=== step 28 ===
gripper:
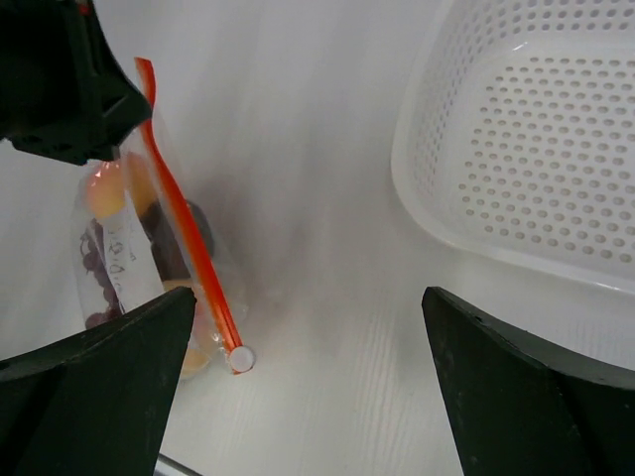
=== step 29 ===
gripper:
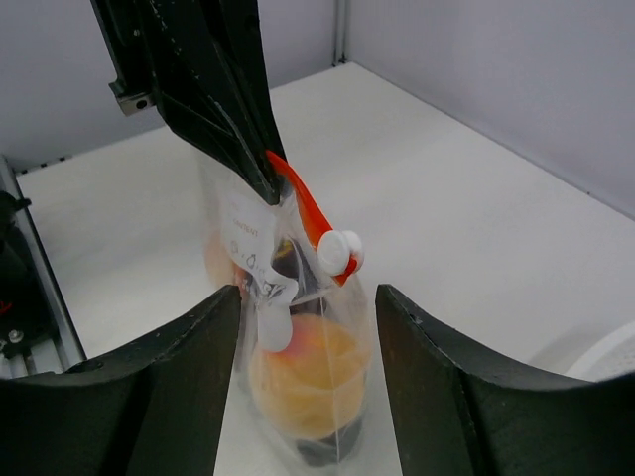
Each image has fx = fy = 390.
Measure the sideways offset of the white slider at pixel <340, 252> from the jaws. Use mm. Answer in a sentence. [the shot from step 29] The lateral offset of the white slider at pixel <340, 252> from the gripper fingertips is 11 mm right.
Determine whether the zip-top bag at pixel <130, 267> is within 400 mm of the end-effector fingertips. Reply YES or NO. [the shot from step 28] YES
